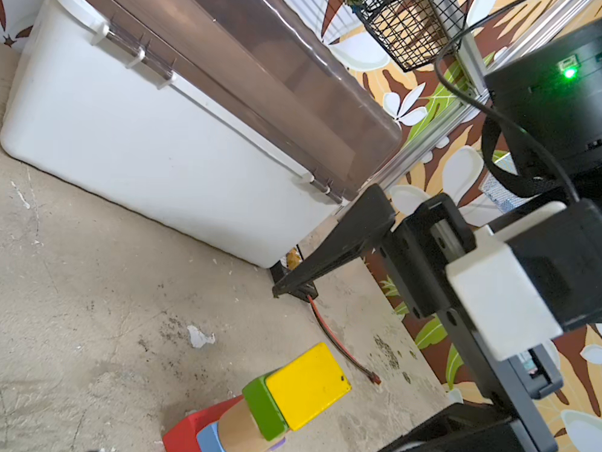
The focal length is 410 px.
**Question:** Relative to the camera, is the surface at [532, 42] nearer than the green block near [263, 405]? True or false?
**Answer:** false

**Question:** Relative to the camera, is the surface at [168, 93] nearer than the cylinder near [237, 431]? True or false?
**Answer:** false

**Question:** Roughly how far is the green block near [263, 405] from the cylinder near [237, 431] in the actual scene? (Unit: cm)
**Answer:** 2

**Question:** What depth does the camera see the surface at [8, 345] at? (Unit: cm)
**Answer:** 21

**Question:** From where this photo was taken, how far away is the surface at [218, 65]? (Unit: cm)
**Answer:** 32

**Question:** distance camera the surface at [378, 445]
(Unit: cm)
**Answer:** 45

